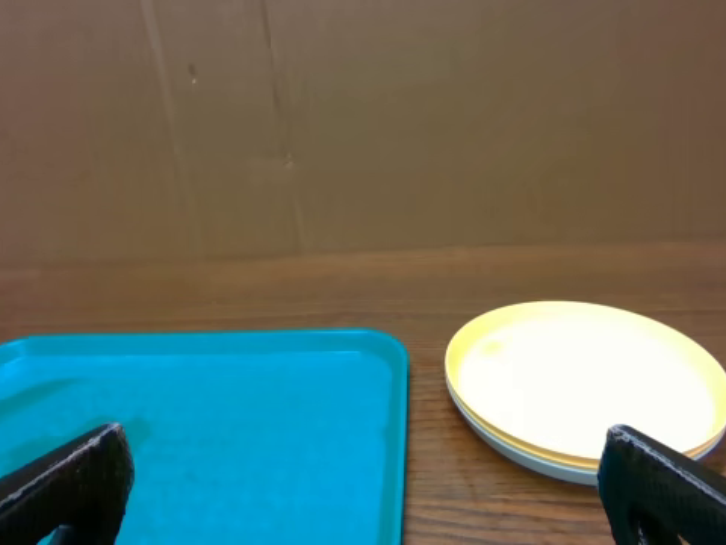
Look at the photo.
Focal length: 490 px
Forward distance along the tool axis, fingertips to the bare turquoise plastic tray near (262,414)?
22.5 centimetres

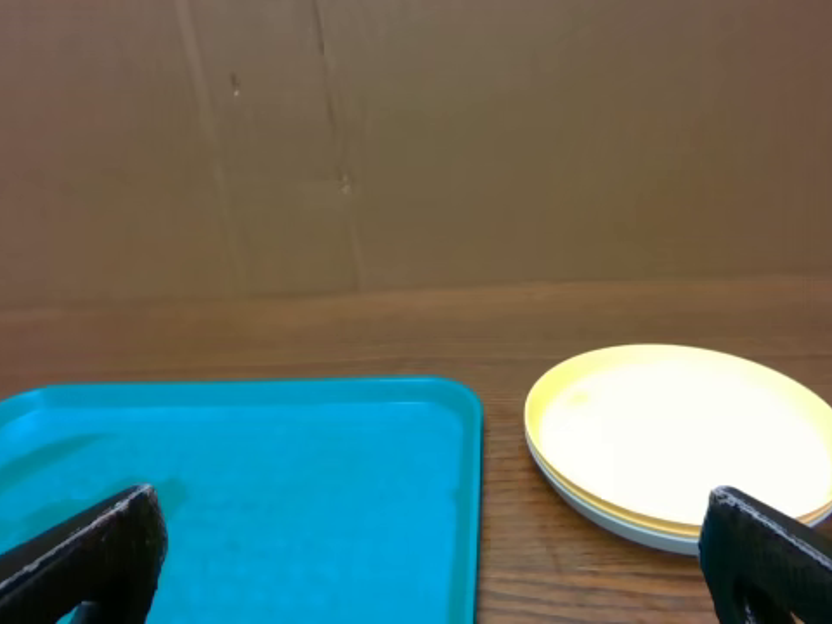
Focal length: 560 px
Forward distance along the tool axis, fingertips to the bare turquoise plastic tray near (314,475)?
22.3 centimetres

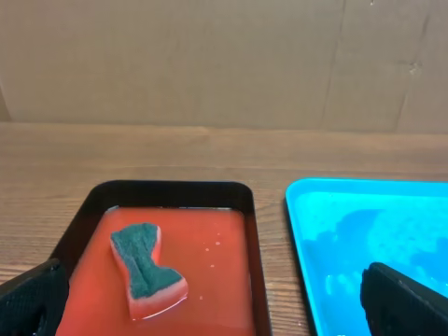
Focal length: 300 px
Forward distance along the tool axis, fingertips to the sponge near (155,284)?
11.6 centimetres

